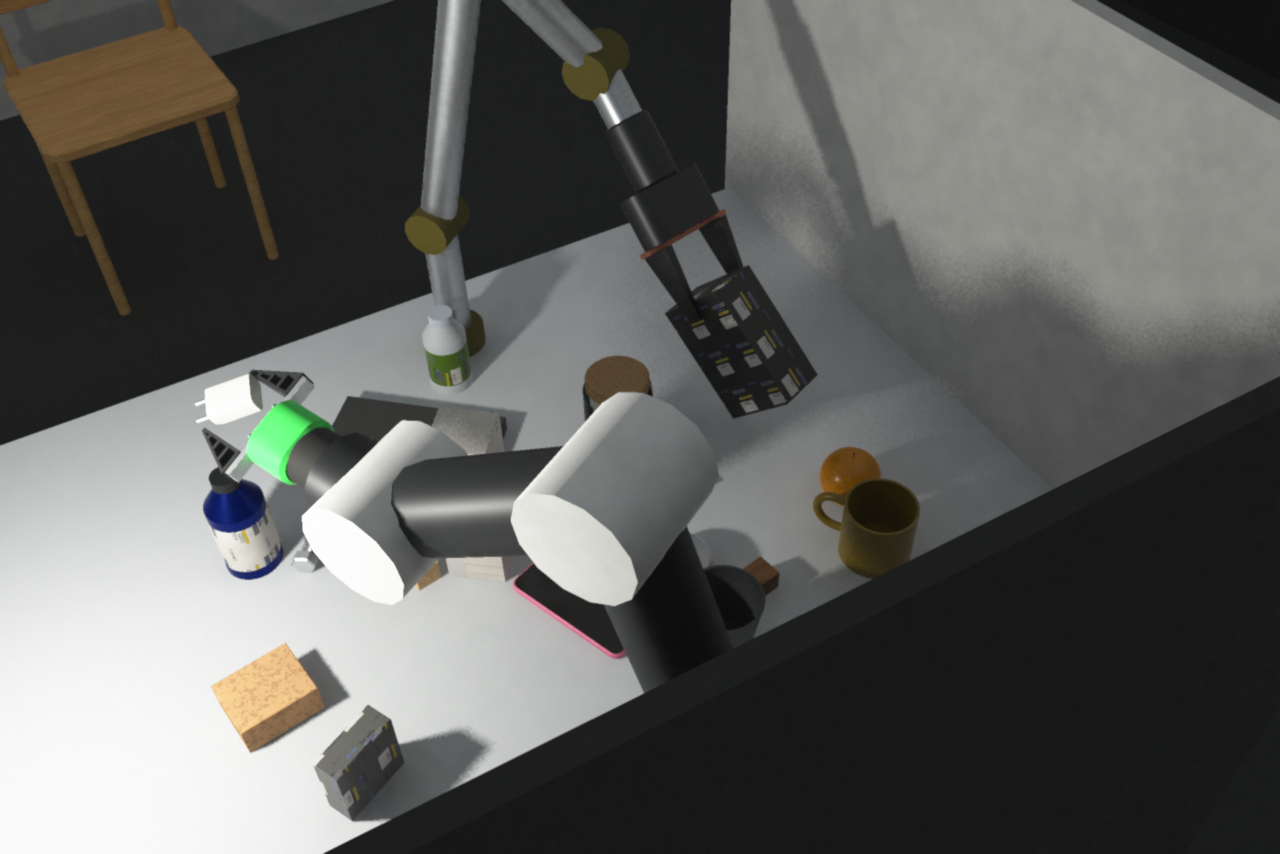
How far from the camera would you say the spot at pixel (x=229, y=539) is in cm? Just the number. 134
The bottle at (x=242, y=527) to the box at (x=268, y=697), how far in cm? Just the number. 19
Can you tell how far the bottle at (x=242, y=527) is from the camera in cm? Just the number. 133
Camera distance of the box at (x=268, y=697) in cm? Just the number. 124
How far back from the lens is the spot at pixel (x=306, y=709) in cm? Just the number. 126
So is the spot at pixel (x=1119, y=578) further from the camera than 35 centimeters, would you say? Yes.
